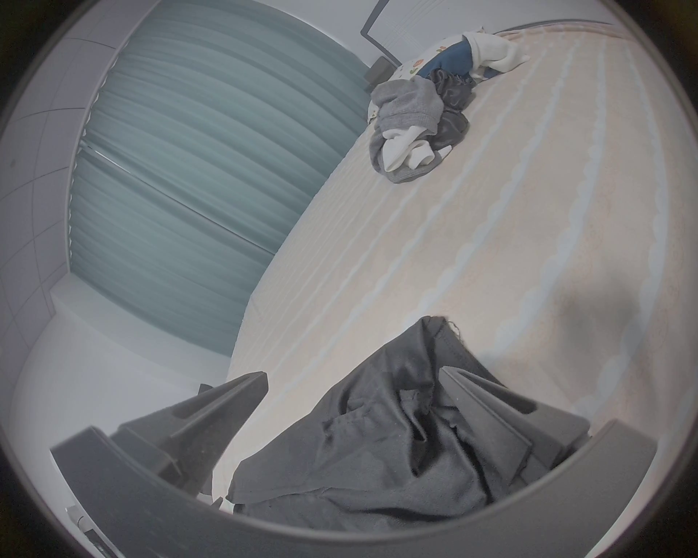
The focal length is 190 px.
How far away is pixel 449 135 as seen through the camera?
0.750ft

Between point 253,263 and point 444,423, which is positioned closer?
point 444,423

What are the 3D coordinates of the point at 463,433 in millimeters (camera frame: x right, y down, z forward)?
(70, 94, 84)

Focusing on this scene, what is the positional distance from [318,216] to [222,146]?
110.6 cm

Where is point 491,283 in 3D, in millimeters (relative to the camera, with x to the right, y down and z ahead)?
(118, 3, 133)

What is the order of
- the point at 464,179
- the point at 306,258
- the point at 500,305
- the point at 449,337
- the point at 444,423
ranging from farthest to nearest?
the point at 306,258 → the point at 464,179 → the point at 449,337 → the point at 500,305 → the point at 444,423

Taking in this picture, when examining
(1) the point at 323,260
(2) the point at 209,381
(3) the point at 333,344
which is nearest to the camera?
(3) the point at 333,344

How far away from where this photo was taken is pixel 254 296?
1.251 m

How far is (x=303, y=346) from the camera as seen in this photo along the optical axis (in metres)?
0.336

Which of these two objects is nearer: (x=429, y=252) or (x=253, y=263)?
(x=429, y=252)

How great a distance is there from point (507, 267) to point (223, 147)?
1.692m

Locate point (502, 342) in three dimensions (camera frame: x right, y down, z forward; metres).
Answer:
(0.110, 0.045, 0.108)

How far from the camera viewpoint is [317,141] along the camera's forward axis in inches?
47.26

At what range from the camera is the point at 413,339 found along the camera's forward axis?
0.155 metres

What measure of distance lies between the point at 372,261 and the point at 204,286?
1.947m

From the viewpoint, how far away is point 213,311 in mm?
1740

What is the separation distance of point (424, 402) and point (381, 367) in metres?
0.056

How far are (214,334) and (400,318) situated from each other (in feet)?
7.993

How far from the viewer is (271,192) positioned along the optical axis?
4.344ft

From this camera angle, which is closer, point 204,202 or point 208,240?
point 204,202

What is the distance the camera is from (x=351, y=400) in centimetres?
17.8

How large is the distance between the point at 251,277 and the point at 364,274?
1.657 m

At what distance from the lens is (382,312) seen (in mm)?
222
